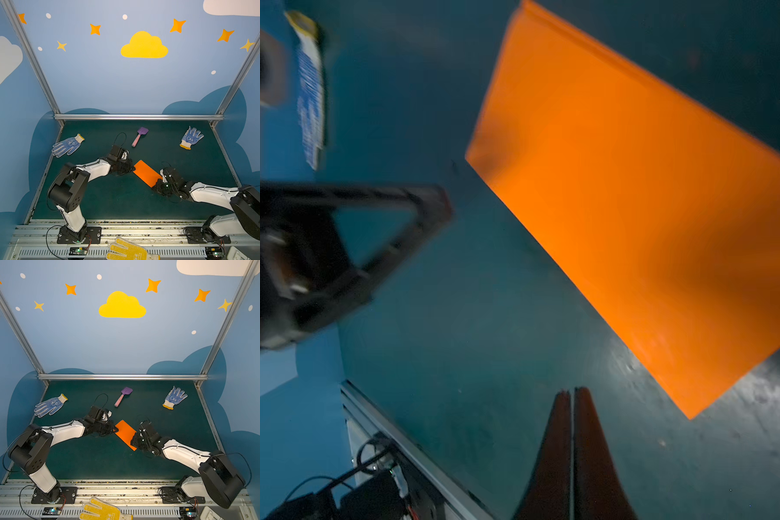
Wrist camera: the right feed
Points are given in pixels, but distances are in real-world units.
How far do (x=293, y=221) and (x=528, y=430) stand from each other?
183 millimetres

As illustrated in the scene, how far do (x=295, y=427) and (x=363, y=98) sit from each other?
57.7 cm

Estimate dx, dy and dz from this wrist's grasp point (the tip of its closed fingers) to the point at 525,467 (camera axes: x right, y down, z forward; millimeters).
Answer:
(-8, 99, 132)

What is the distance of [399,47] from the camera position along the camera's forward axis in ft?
0.92

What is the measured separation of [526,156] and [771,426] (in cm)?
17.0

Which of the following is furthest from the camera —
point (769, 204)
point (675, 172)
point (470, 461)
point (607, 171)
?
point (470, 461)

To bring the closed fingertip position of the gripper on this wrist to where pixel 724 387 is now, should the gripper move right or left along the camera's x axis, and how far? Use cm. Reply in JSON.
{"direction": "right", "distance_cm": 7.1}

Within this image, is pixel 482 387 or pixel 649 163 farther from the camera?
pixel 482 387

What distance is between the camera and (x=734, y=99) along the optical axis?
0.09 metres

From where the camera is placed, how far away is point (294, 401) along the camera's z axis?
62.2 centimetres

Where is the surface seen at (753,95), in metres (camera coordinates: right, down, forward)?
(0.084, -0.055, 0.089)

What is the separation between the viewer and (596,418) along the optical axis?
7.9cm

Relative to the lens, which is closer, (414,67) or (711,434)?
(711,434)

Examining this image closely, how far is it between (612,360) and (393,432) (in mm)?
405

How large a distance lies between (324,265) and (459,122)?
13.9cm

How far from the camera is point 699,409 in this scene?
122mm

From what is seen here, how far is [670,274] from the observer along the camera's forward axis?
0.12 metres

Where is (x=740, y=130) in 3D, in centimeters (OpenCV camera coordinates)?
(8.2, -4.5, 9.4)

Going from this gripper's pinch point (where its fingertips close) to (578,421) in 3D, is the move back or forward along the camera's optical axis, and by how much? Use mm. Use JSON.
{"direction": "back", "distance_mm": 18}

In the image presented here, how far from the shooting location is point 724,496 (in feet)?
0.40

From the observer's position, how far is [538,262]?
0.18 meters

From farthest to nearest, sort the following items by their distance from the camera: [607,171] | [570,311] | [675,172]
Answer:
1. [570,311]
2. [607,171]
3. [675,172]

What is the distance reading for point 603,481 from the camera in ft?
0.20

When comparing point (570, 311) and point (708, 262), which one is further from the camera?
point (570, 311)

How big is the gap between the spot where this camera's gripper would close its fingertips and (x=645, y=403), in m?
0.07

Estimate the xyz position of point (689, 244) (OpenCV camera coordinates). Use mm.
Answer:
(73, -6, 114)

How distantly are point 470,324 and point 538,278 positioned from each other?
9.5 centimetres
